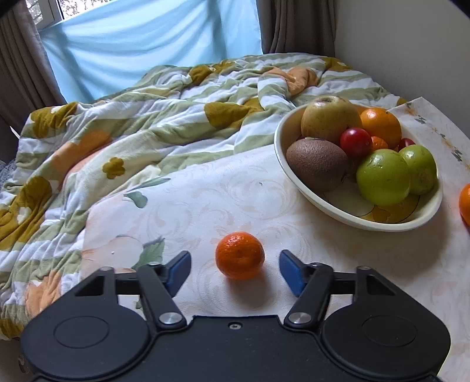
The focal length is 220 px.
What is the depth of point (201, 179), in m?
0.241
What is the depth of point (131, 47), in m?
0.936
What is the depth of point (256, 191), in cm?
22.1
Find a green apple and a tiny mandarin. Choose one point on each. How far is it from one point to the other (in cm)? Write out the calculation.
Green apple: at (382, 175), depth ≈ 15.4 cm
Tiny mandarin: at (238, 252), depth ≈ 15.3 cm
Offset across the image ≈ 13.5 cm
Depth offset = 15.4 - 15.3 = 0.1 cm
Straight-line distance = √(offset across the image² + depth offset²) = √(13.5² + 0.1²) = 13.5 cm
